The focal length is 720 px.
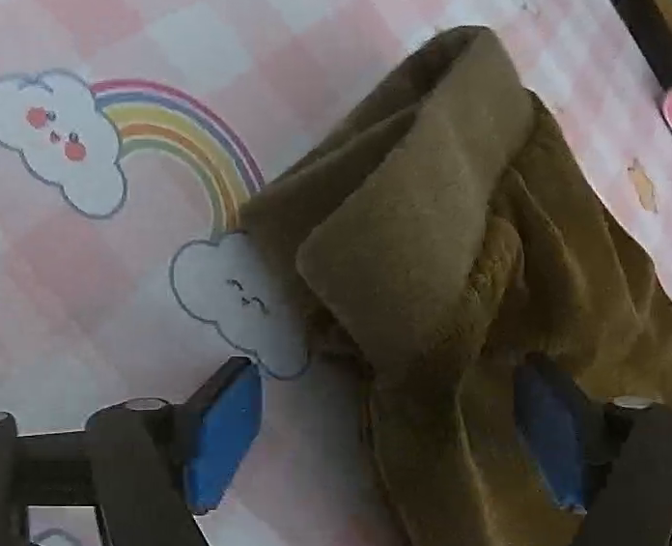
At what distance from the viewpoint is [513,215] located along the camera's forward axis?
0.189m

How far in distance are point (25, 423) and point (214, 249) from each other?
0.068 meters

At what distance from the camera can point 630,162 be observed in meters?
0.402

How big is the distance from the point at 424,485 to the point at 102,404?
72mm

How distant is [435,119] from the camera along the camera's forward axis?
6.50 inches

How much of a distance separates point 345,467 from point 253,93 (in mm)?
110

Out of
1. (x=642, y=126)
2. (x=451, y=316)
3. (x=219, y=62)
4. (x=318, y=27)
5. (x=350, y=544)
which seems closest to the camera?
(x=451, y=316)

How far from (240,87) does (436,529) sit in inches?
5.21

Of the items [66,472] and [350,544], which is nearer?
[66,472]

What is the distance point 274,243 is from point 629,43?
0.410 m

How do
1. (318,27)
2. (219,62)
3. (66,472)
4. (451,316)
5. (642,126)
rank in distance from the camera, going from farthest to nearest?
1. (642,126)
2. (318,27)
3. (219,62)
4. (451,316)
5. (66,472)

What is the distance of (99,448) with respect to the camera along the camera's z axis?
0.092 meters

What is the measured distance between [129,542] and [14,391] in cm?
7.8

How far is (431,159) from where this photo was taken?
15.9cm

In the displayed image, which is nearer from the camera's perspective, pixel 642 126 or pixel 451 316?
pixel 451 316

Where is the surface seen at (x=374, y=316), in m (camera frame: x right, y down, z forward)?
(0.008, 0.009, 0.146)

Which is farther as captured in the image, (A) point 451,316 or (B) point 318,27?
(B) point 318,27

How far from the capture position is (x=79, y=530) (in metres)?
0.136

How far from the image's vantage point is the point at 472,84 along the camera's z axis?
18.4 centimetres

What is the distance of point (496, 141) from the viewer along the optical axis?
189 millimetres

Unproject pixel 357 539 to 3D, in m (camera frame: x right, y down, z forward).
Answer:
(0.005, 0.071, 0.182)

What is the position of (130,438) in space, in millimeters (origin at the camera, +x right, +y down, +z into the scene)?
(-28, 23, 96)

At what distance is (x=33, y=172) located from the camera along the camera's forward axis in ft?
0.504
